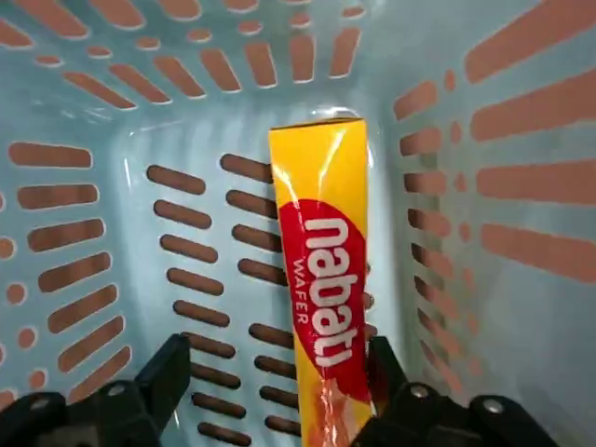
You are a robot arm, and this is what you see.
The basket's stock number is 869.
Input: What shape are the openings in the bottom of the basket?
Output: Elongated slots with rounded ends
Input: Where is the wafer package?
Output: The wafer package is in the light blue plastic basket.
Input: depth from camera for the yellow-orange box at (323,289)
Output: ~5.7 in.
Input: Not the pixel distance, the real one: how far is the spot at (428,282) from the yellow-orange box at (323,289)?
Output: ~2.9 in.
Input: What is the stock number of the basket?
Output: 869
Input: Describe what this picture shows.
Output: A yellow and red Nabati wafer package lies in a light blue plastic basket with slotted sides, with two black gripper fingers at the bottom of the view.
